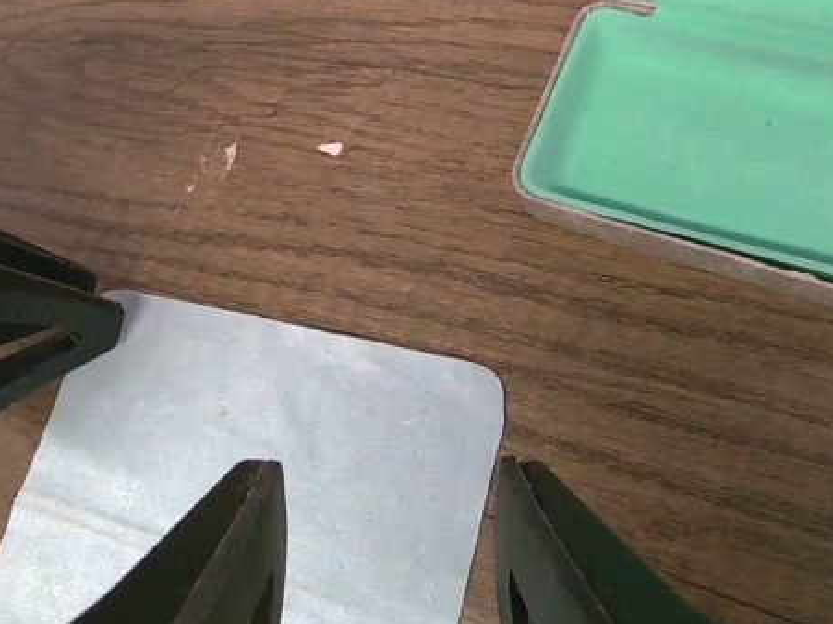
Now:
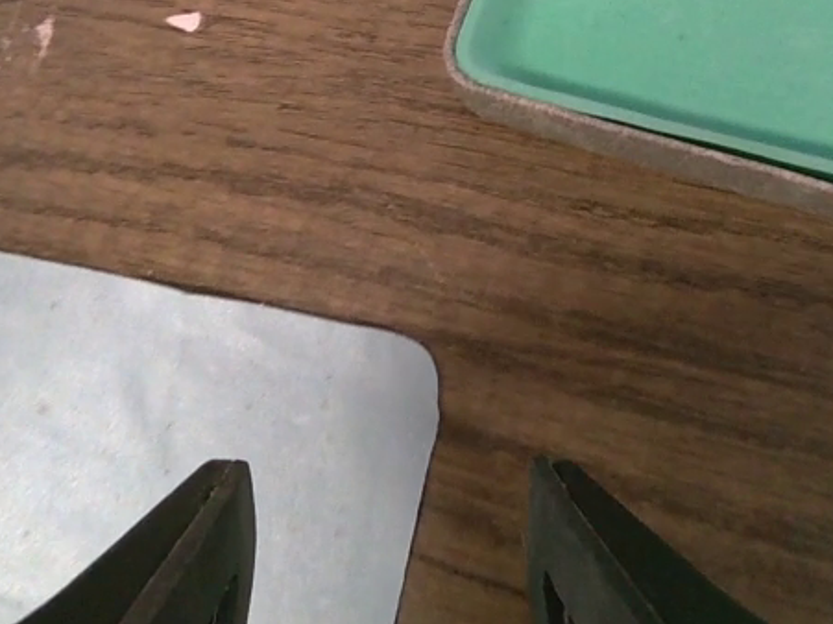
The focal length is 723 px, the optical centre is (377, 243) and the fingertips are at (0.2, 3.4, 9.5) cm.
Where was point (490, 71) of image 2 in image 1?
[543, 187]
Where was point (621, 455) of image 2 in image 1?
[632, 448]
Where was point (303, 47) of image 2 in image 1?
[414, 168]
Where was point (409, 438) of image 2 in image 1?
[483, 435]
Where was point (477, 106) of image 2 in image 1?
[534, 210]
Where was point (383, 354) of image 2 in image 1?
[466, 377]
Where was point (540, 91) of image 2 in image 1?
[576, 201]
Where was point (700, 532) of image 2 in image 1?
[686, 502]
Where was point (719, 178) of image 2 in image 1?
[696, 260]
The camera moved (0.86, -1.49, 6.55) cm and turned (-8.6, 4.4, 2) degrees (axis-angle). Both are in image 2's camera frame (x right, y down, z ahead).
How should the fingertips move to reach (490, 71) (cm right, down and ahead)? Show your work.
In image 1: (543, 187)
Lens distortion: small
With the camera's turn undone = (543, 187) rotated by (8.6, -4.4, -2) degrees = (485, 72)
Disparity in x = 485 − 490 = -5 px, too small to triangulate
Depth by eye ≈ 12.9 cm
Right of the camera = (x − centre x) × depth ÷ focal length = (490 − 377) × 12.9 ÷ 723 = 2.0 cm
Down from the camera = (y − centre y) × depth ÷ focal length = (71 − 243) × 12.9 ÷ 723 = -3.1 cm
From the fingertips = (right, down, depth) − fingertips = (2.0, -3.1, 12.9) − (0.2, 3.4, 9.5) = (1.8, -6.5, 3.4) cm
Between the fingers? no
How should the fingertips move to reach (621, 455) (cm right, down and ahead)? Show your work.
In image 1: (632, 448)
Lens distortion: small
With the camera's turn undone = (632, 448) rotated by (8.6, -4.4, -2) degrees = (569, 324)
Disparity in y = 324 − 455 = -131 px
Pixels from centre = 324 − 243 = 81 px
Depth = (focal length × move down − pixels from centre × move ahead) ÷ disparity = (723 × (-1.49) − 81 × 6.55) ÷ (-131) = (-1077.27 − 530.55) ÷ (-131) = -1607.82 ÷ (-131) = 12.3 cm
Right of the camera = (x − centre x) × depth ÷ focal length = (621 − 377) × 12.3 ÷ 723 = 4.2 cm
Down from the camera = (y − centre y) × depth ÷ focal length = (455 − 243) × 12.3 ÷ 723 = 3.6 cm
From the fingertips = (right, down, depth) − fingertips = (4.2, 3.6, 12.3) − (0.2, 3.4, 9.5) = (4.0, 0.2, 2.8) cm
Between the fingers? no
